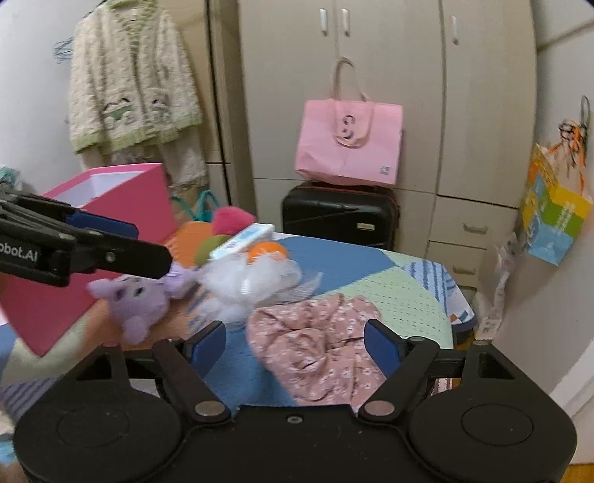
**Question:** how far away is the spot at pixel x=275, y=55 from the camera in this shot
1: 18.0 inches 2: 9.6 inches 3: 5.1 inches 4: 33.9 inches
**Answer:** 4

**Question:** How far is the spot at pixel x=455, y=239 from where the picture was taken?
1: 74.7 inches 2: 278.1 inches 3: 38.7 inches 4: 144.2 inches
**Answer:** 3

**Question:** Is the separation between the spot at pixel x=443, y=423 and the camera under 4 inches?
1: No 2: Yes
**Answer:** 2

**Question:** Depth of the spot at pixel x=269, y=354 from the viewer?
1: 13.0 inches 2: 7.1 inches 3: 23.8 inches
**Answer:** 2

**Question:** How far is the spot at pixel x=275, y=55 from the spot at pixel x=98, y=359?
1: 10.4 inches 2: 20.8 inches 3: 83.1 inches 4: 41.6 inches
**Answer:** 4

**Question:** From the viewpoint of this shot, is the spot at pixel x=463, y=109 under 69 inches away?
1: Yes 2: No
**Answer:** 1

